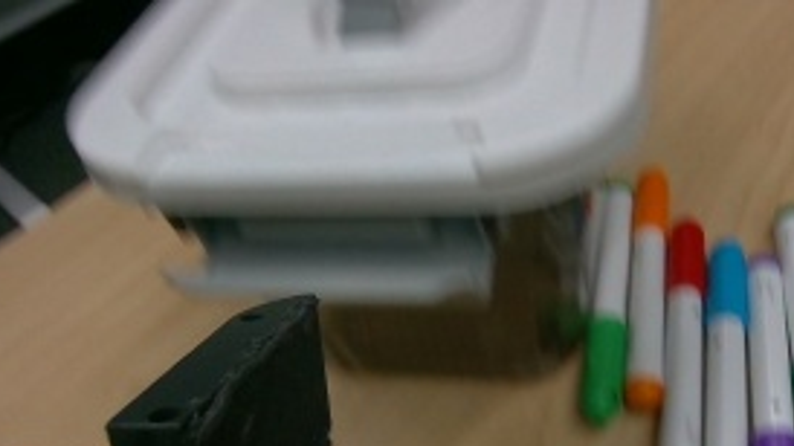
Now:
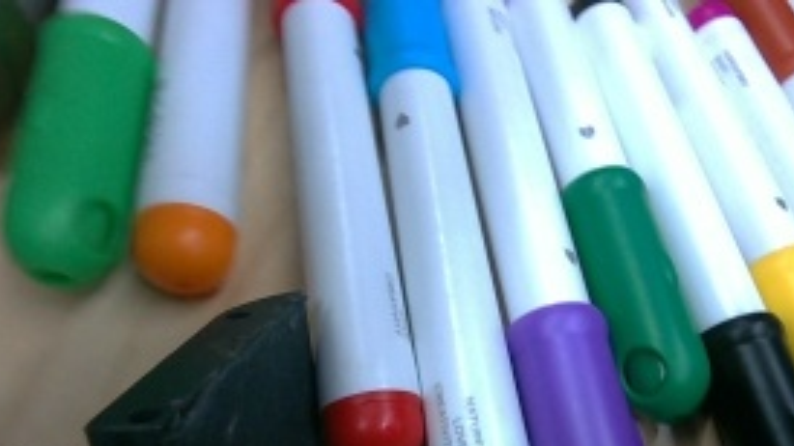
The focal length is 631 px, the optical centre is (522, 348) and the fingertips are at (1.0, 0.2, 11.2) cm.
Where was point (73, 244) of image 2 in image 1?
[607, 404]
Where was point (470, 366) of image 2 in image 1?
out of view
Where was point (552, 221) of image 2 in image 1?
[783, 386]
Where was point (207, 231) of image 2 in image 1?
[652, 394]
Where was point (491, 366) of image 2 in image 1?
out of view
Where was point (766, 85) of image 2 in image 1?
out of view
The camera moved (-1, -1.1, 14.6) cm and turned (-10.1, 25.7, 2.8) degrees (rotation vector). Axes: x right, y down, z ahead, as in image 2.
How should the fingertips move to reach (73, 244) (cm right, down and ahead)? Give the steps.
Match in image 1: (607, 404)
Lens distortion: small
With the camera's turn undone = (607, 404) rotated by (10.1, -25.7, -2.8) degrees = (316, 293)
Shift in x = 316 - 73 = 243 px
Pixels from centre = 316 - 522 = -206 px
Depth = (focal length * move right - pixels from centre * move ahead) / shift = (631 * (-1) - (-206) * 14.6) / 243 = (-631 - (-3007.6)) / 243 = 2376.6 / 243 = 9.8 cm
Right of the camera = (x - centre x) * depth / focal length = (73 - 522) * 9.8 / 631 = -7.0 cm
Down from the camera = (y - centre y) * depth / focal length = (244 - 348) * 9.8 / 631 = -1.6 cm
Offset = (right, down, depth) - fingertips = (-7.0, -1.6, 9.8) - (1.0, 0.2, 11.2) = (-8.0, -1.8, -1.4) cm
Between the fingers? no
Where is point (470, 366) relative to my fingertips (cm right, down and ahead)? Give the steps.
Match in image 1: out of view, so can't triangulate
Estimated depth ≈ 9.5 cm
Right of the camera = (x - centre x) * depth / focal length = (470 - 522) * 9.5 / 631 = -0.8 cm
Down from the camera = (y - centre y) * depth / focal length = (366 - 348) * 9.5 / 631 = 0.3 cm
Offset = (right, down, depth) - fingertips = (-0.8, 0.3, 9.5) - (1.0, 0.2, 11.2) = (-1.8, 0.1, -1.7) cm
Between the fingers? yes
